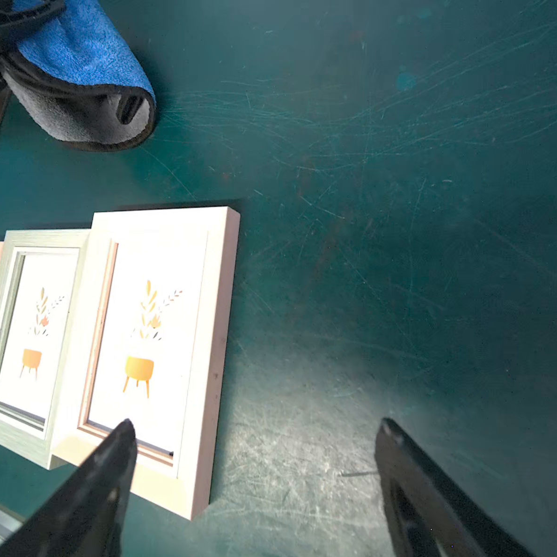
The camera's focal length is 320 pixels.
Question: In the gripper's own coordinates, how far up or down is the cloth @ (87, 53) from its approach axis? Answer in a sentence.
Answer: In the end effector's frame, the vertical correction needed to align with the cloth @ (87, 53) is 12.2 cm up.

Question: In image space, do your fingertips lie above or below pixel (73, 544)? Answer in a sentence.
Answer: The fingertips appear above pixel (73, 544) in the 2D image.

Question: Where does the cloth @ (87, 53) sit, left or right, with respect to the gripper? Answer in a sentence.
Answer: Compared with the jaws, the cloth @ (87, 53) is off to the left.

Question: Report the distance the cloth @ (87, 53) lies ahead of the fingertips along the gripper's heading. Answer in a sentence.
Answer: To be level with the cloth @ (87, 53), the gripper must still advance 24.4 cm.

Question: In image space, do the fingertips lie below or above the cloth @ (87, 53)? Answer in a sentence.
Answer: In the picture, the fingertips are below the cloth @ (87, 53).

